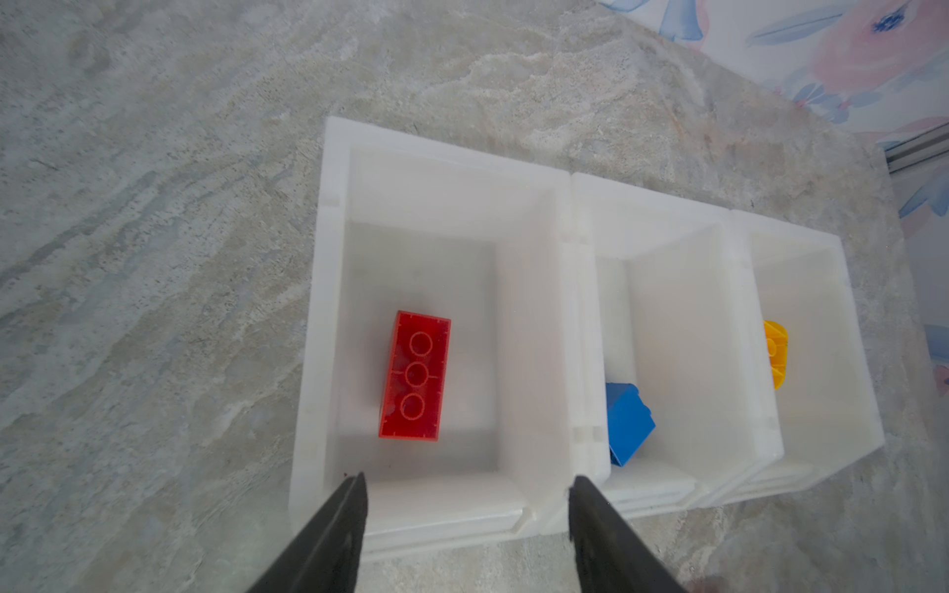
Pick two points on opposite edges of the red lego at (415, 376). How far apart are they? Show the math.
True span ≈ 3.2 cm
Edge pixels: (387, 373), (444, 380)
Span in the image = √((444 − 387)² + (380 − 373)²) = 57 px
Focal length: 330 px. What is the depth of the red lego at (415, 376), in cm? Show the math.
Distance = focal length × true span / span in the image = 330 × 3.2 / 57 = 18.5 cm
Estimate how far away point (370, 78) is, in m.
0.237
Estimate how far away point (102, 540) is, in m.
0.151
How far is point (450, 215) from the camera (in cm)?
20.1
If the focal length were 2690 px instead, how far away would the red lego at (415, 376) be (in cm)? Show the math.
Distance = focal length × true span / span in the image = 2690 × 3.2 / 57 = 151.0 cm
